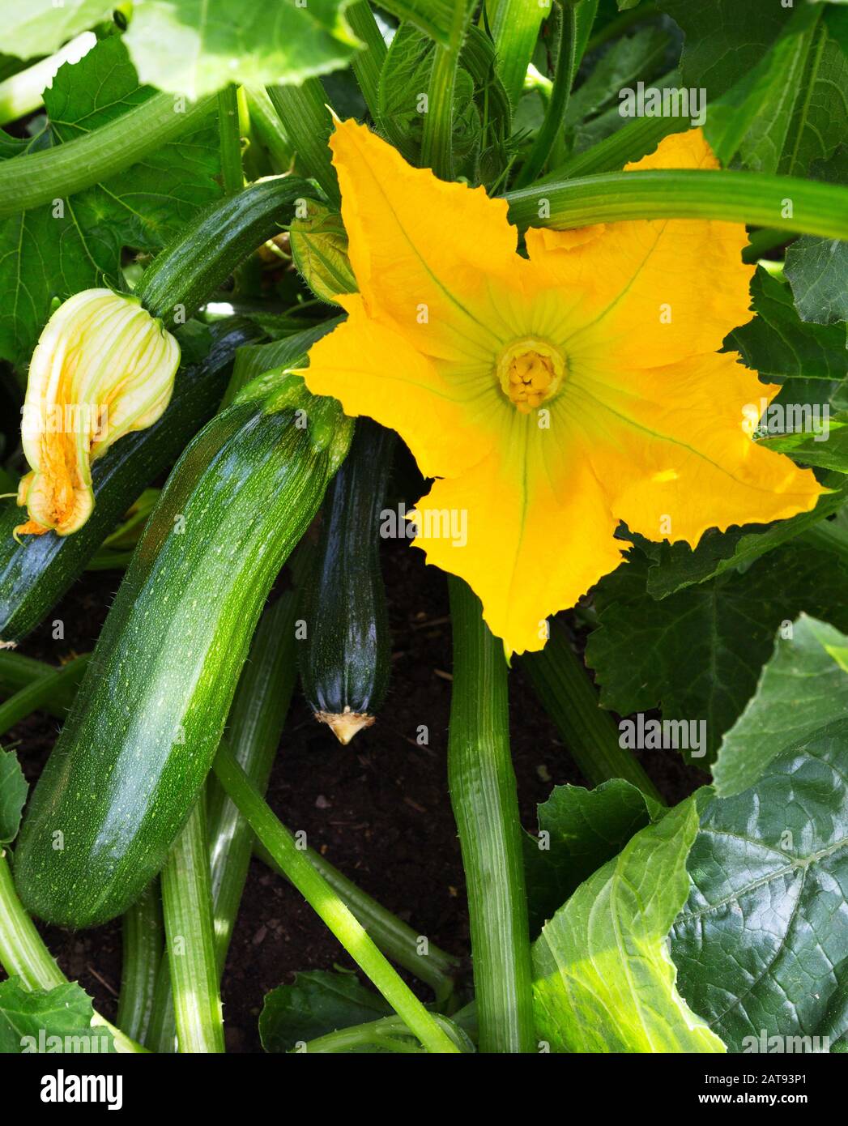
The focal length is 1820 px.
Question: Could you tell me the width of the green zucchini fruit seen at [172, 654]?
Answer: 46 millimeters.

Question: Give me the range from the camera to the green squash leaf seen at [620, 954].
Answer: 564 millimeters.

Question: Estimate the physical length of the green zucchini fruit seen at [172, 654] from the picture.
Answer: 195 millimeters.

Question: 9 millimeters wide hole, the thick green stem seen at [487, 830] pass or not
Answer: No.

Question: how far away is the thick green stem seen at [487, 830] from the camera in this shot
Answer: 624 millimeters.

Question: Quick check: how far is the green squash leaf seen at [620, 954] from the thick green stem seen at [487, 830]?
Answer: 78 millimeters.

